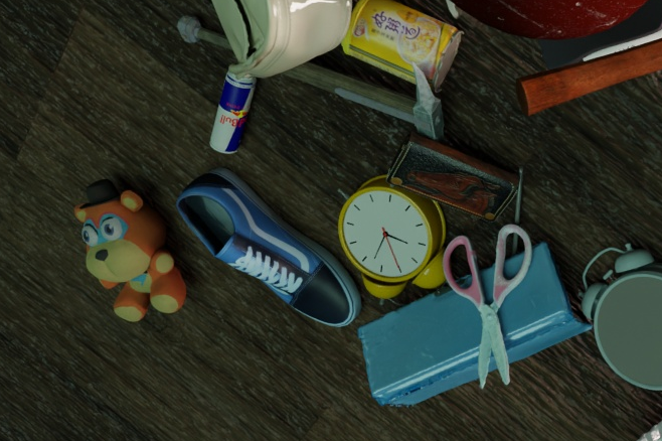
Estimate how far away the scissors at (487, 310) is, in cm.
92.2
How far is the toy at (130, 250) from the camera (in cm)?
110.3
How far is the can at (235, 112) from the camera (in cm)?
101.4
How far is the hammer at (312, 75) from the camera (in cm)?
94.6
